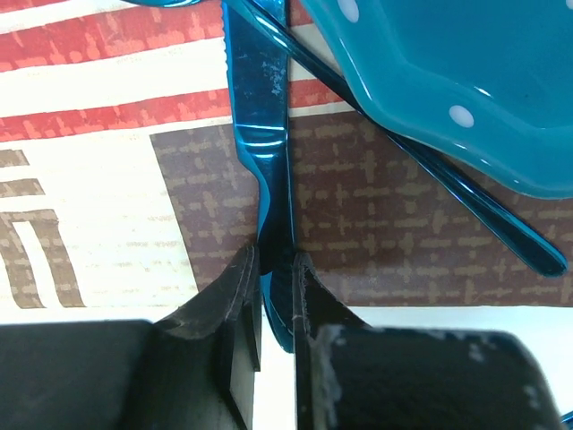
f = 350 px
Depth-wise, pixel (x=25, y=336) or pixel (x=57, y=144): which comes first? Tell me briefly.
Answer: Pixel (x=25, y=336) is in front.
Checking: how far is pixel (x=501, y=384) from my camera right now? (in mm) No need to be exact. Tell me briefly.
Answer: Maybe 30 mm.
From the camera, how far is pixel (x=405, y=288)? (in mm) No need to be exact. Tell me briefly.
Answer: Pixel (x=405, y=288) sits about 150 mm away.
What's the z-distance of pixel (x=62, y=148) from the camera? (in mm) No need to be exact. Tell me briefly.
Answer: 136 mm or so.
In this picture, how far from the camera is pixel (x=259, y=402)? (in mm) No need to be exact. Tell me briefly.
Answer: 217 mm, roughly.
